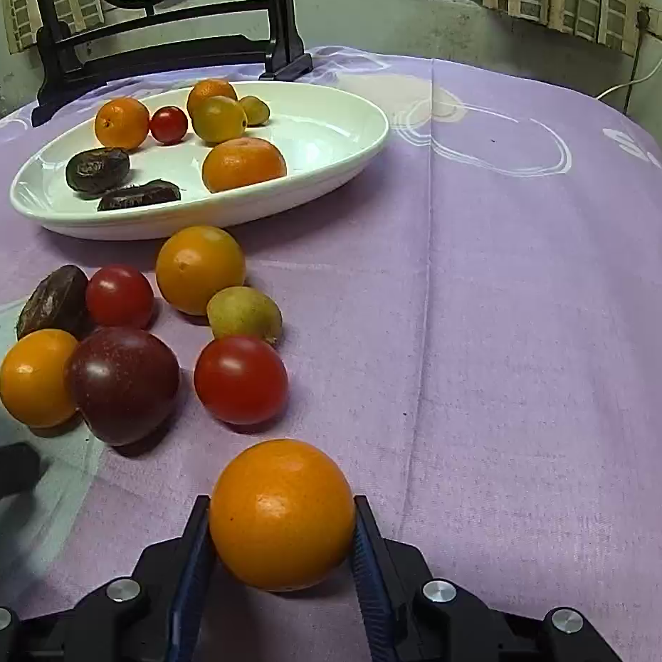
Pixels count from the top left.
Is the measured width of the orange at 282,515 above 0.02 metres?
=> Yes.
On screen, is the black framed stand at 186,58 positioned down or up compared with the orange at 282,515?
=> up
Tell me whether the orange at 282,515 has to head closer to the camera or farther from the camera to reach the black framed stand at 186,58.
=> farther
